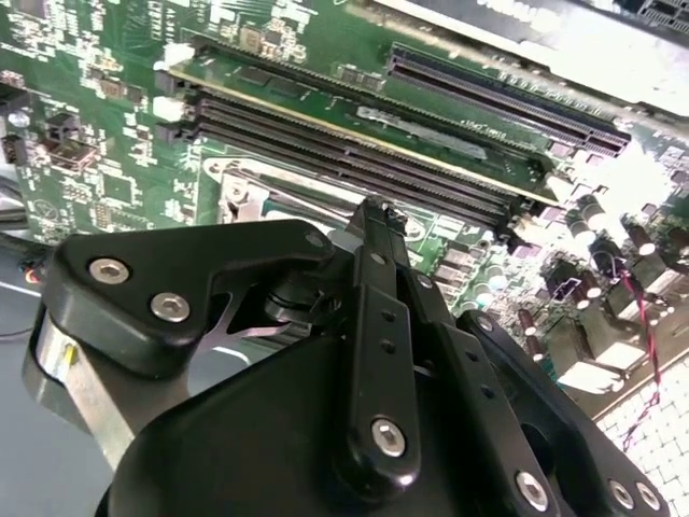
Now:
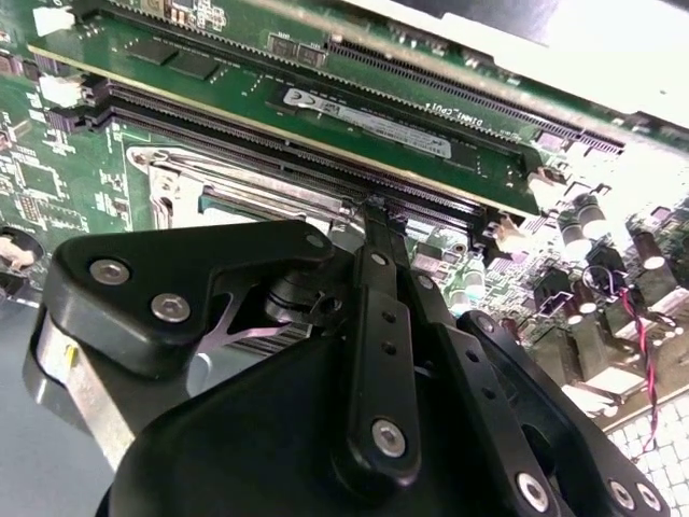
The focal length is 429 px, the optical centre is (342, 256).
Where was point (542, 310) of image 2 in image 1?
[555, 296]
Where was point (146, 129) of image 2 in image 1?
[226, 142]
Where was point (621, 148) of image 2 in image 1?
[617, 151]
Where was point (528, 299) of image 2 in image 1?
[541, 291]
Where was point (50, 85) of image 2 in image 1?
[162, 104]
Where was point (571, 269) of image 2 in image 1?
[577, 261]
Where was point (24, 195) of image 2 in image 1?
[100, 203]
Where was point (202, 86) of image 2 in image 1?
[295, 101]
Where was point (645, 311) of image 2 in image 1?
[642, 294]
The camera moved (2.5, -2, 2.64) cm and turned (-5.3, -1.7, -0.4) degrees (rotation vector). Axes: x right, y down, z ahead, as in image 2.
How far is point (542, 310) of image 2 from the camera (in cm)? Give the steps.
Match in image 1: (555, 296)
Lens distortion: small
Without the rotation = (555, 296) rotated by (5.3, 1.7, 0.4) degrees = (570, 258)
Parallax in y = 258 - 310 = -52 px
Pixels from centre = 258 - 256 = 2 px
Depth = (focal length * move down - pixels from centre * move ahead) / parallax = (429 * (-2) - 2 * 2.64) / (-52) = (-858 - 5.28) / (-52) = -863.28 / (-52) = 16.6 cm
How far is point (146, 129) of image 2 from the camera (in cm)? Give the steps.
Match in image 1: (226, 142)
Lens distortion: small
Without the rotation = (226, 142) rotated by (5.3, 1.7, 0.4) degrees = (237, 99)
Parallax in x = 237 - 146 = 91 px
Pixels from centre = 237 - 342 = -105 px
Depth = (focal length * move right - pixels from centre * move ahead) / parallax = (429 * 2.5 - (-105) * 2.64) / 91 = (1072.5 - (-277.2)) / 91 = 1349.7 / 91 = 14.8 cm
